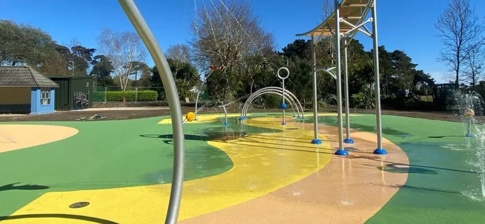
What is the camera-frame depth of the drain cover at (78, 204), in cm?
413.9
